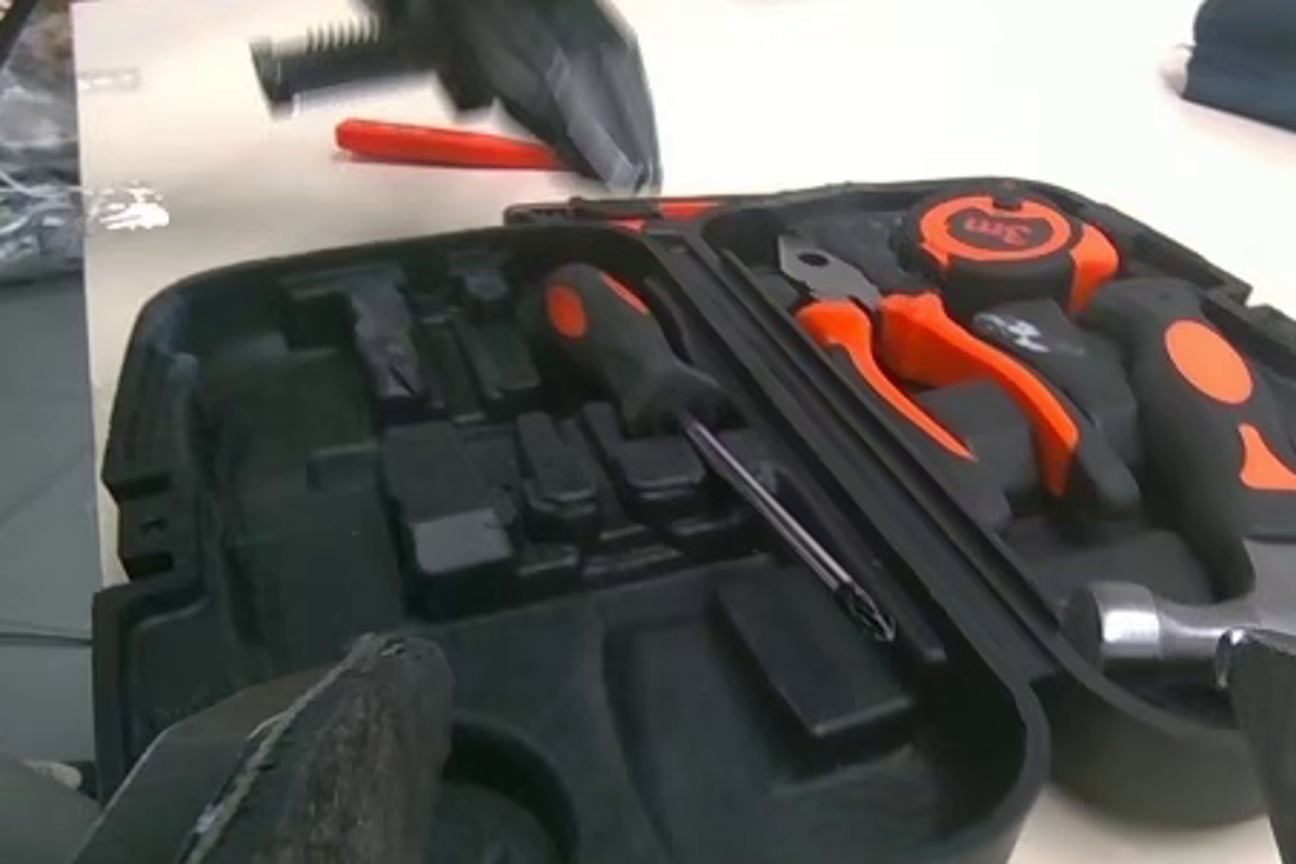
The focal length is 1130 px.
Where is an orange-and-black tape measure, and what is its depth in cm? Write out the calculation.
Location: (988, 247)
Opposite edges: (911, 253), (1114, 248)
Span in pixels = sqrt((1114 - 911)**2 + (253 - 248)**2) = 203 px
True span ~ 6.1 cm
Depth = focal length * true span / span in pixels = 1130 * 6.1 / 203 = 34.0 cm
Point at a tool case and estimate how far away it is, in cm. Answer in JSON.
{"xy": [702, 796], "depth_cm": 19.4}
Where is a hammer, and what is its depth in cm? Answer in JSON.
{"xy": [1268, 530], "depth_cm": 22.8}
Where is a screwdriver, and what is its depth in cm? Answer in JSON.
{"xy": [602, 324], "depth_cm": 29.2}
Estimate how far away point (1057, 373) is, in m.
0.285
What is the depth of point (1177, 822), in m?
0.194
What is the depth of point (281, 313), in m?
0.310
